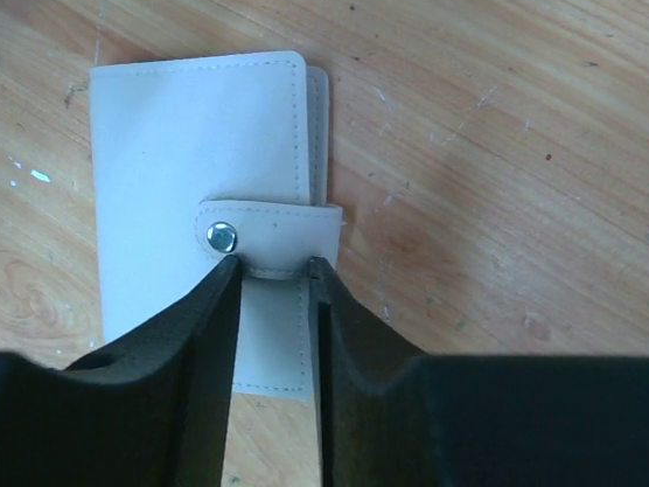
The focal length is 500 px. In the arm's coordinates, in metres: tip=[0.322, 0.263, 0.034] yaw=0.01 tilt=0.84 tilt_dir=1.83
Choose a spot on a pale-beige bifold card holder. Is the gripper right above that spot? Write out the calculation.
Pale-beige bifold card holder: pixel (209, 125)
Going straight down, the gripper lands at: (280, 267)
Error right in the picture ≈ -0.022 m
Error up in the picture ≈ 0.043 m
Picture right, in the arm's axes = (cos(yaw), sin(yaw)) = (cos(0.01), sin(0.01)) = (1.000, 0.010)
Picture up, in the arm's axes = (-sin(yaw), cos(yaw)) = (-0.010, 1.000)
Move = error right · picture right + error up · picture up = -0.022 · (1.000, 0.010) + 0.043 · (-0.010, 1.000) = (-0.022, 0.043) m
Goal = tip + move = (0.322, 0.263) + (-0.022, 0.043) = (0.300, 0.306) m
Distance to move = √((-0.022)² + 0.043²) = 0.048 m
Lined up (within 0.02 m)? 0.048 ≥ 0.02, so no
